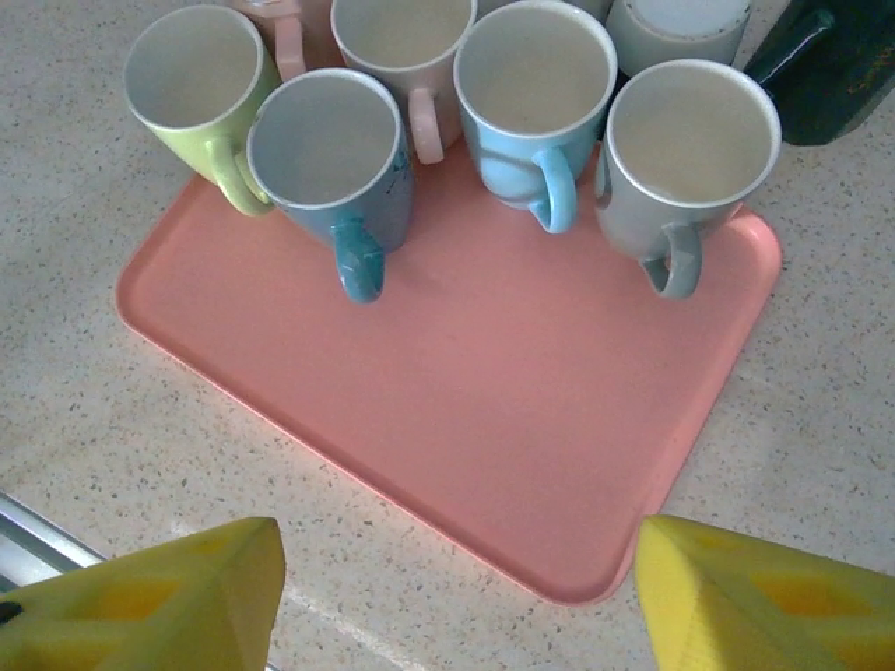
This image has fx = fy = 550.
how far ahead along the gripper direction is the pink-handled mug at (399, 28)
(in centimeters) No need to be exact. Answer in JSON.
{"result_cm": 30}
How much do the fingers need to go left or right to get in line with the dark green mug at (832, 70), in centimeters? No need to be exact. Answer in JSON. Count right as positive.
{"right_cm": 21}
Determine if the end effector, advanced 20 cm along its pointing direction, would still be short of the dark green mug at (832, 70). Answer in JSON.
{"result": true}
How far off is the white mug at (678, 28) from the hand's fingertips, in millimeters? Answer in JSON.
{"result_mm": 293}
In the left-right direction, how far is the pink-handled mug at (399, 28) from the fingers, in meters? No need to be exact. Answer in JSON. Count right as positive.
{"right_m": -0.03}
